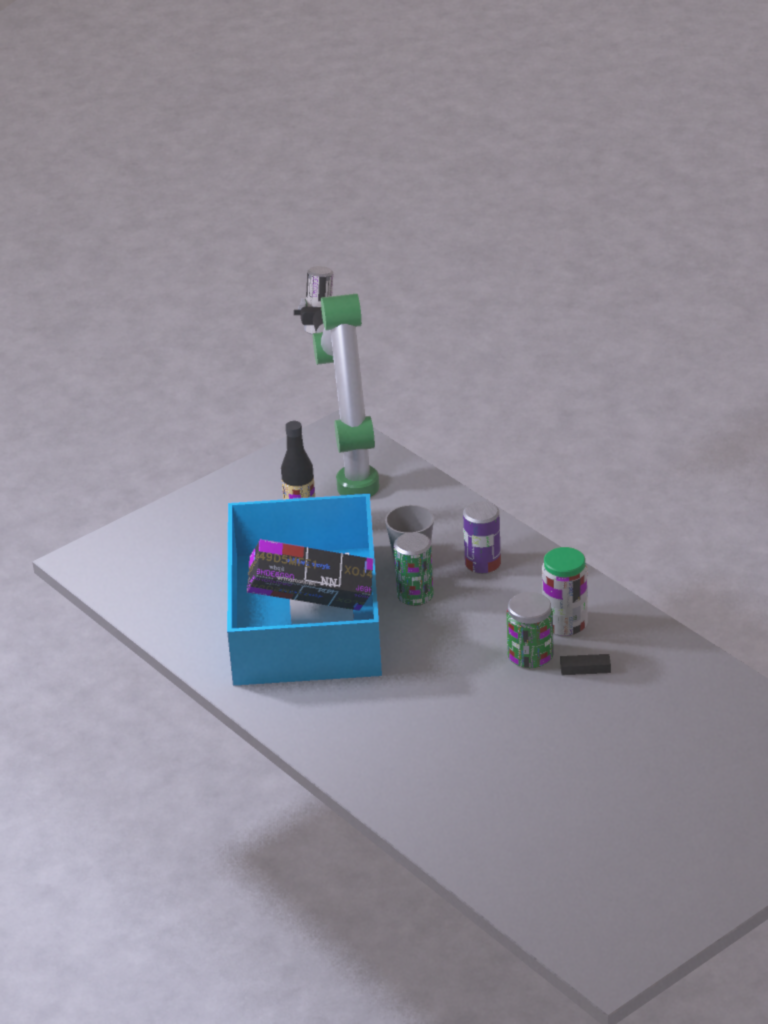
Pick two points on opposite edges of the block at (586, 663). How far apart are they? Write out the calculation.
Real span ≈ 8.6 cm
Edges: (560, 665), (610, 663)
Span in pixels = √((610 − 560)² + (665 − 663)²) = 50 px
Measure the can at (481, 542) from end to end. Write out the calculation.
Real span ≈ 13.3 cm
Edges: (480, 501), (483, 573)
Span in pixels = √((483 − 480)² + (573 − 501)²) = 72 px
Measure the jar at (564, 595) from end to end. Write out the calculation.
Real span ≈ 15.8 cm
Edges: (564, 547), (564, 635)
Span in pixels = 635 − 547 = 88 px
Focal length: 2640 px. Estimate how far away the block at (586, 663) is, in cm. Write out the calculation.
Distance from the camera = focal length × real span ÷ span in pixels = 2640 × 8.6 ÷ 50 = 454.1 cm
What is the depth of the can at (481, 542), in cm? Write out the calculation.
Distance from the camera = focal length × real span ÷ span in pixels = 2640 × 13.3 ÷ 72 = 487.7 cm
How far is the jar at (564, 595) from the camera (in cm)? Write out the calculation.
Distance from the camera = focal length × real span ÷ span in pixels = 2640 × 15.8 ÷ 88 = 474.0 cm
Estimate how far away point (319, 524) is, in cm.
485.9
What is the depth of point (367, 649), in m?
4.56
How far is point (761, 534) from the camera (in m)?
6.15
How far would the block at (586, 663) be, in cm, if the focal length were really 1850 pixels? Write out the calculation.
Distance from the camera = focal length × real span ÷ span in pixels = 1850 × 8.6 ÷ 50 = 318.2 cm
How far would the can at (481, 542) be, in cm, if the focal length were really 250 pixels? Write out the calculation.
Distance from the camera = focal length × real span ÷ span in pixels = 250 × 13.3 ÷ 72 = 46.2 cm
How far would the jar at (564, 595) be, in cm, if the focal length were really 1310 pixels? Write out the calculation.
Distance from the camera = focal length × real span ÷ span in pixels = 1310 × 15.8 ÷ 88 = 235.2 cm
